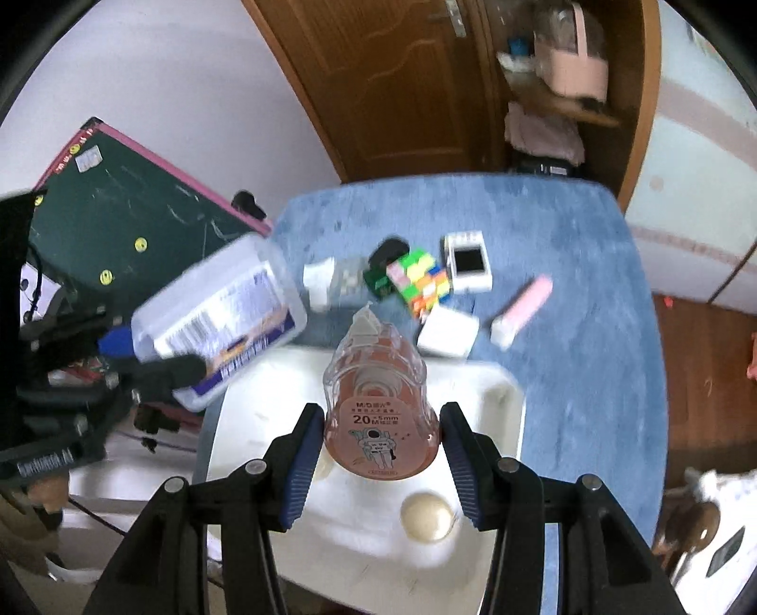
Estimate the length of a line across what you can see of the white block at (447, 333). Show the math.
Actual size: about 6.0 cm
Edges: (423, 325), (474, 343)
Size in the image = sqrt((474 - 423)^2 + (343 - 325)^2) = 54 px
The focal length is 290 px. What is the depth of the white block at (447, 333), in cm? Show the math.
Depth = focal length * actual size / size in the image = 290 * 6.0 / 54 = 32.2 cm
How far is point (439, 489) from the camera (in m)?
0.274
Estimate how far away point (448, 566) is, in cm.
23.2
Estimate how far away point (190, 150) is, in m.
0.629
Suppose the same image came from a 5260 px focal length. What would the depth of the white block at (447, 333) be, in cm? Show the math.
Depth = focal length * actual size / size in the image = 5260 * 6.0 / 54 = 584.4 cm
